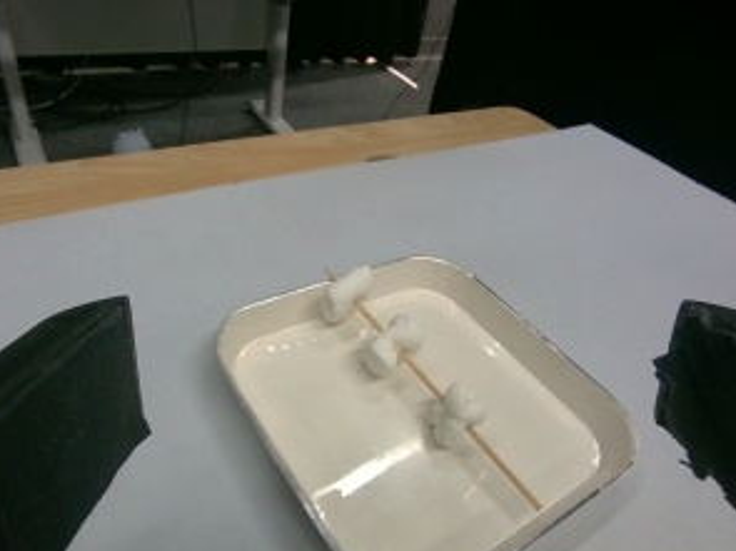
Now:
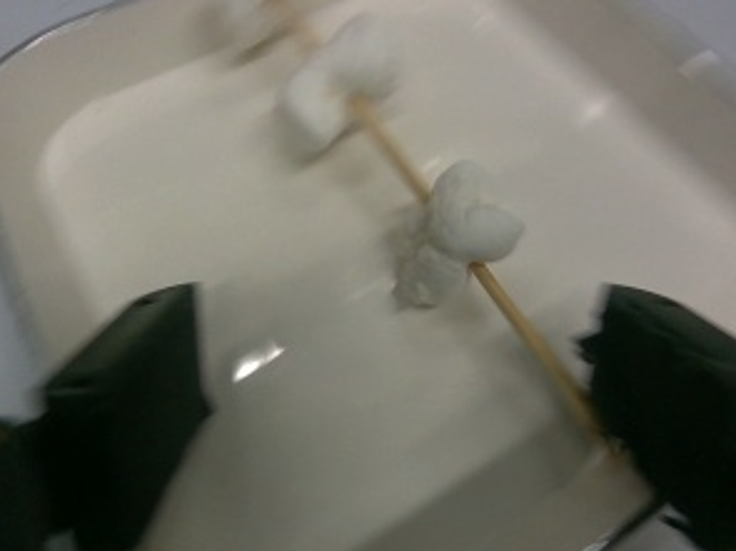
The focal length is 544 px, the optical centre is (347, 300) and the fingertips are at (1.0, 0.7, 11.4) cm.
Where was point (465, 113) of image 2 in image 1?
[450, 359]
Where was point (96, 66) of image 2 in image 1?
[263, 321]
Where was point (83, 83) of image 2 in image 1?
[256, 329]
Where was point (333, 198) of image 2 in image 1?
[388, 396]
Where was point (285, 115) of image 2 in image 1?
[370, 357]
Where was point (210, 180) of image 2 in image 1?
[324, 384]
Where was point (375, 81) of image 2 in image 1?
[413, 344]
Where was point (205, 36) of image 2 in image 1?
[312, 311]
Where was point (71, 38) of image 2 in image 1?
[263, 307]
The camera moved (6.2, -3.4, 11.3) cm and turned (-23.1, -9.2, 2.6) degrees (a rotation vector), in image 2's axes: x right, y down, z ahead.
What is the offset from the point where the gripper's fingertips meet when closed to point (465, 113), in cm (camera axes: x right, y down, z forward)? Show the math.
In image 1: (450, 359)
Lens distortion: small
Without the rotation = (450, 359) rotated by (23.1, 9.2, -2.6) degrees = (549, 124)
Parallax in x = 549 - 465 = 84 px
Pixels from centre = 549 - 347 = 202 px
Depth = (focal length * move right - pixels from centre * move ahead) / parallax = (544 * 6.2 - 202 * 11.3) / 84 = (3372.8 - 2282.6) / 84 = 1090.2 / 84 = 13.0 cm
Right of the camera = (x - centre x) * depth / focal length = (465 - 347) * 13.0 / 544 = 2.8 cm
Down from the camera = (y - centre y) * depth / focal length = (113 - 300) * 13.0 / 544 = -4.5 cm
Offset = (right, down, depth) - fingertips = (2.8, -4.5, 13.0) - (1.0, 0.7, 11.4) = (1.8, -5.2, 1.6) cm
Between the fingers? no
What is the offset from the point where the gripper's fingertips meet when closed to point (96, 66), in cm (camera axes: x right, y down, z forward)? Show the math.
In image 1: (263, 321)
Lens distortion: small
Without the rotation = (263, 321) rotated by (23.1, 9.2, -2.6) degrees = (345, 95)
Parallax in x = 345 - 96 = 249 px
Pixels from centre = 345 - 347 = -2 px
Depth = (focal length * move right - pixels from centre * move ahead) / parallax = (544 * 6.2 - (-2) * 11.3) / 249 = (3372.8 - (-22.6)) / 249 = 3395.4 / 249 = 13.6 cm
Right of the camera = (x - centre x) * depth / focal length = (96 - 347) * 13.6 / 544 = -6.3 cm
Down from the camera = (y - centre y) * depth / focal length = (66 - 300) * 13.6 / 544 = -5.9 cm
Offset = (right, down, depth) - fingertips = (-6.3, -5.9, 13.6) - (1.0, 0.7, 11.4) = (-7.3, -6.6, 2.2) cm
Between the fingers? no
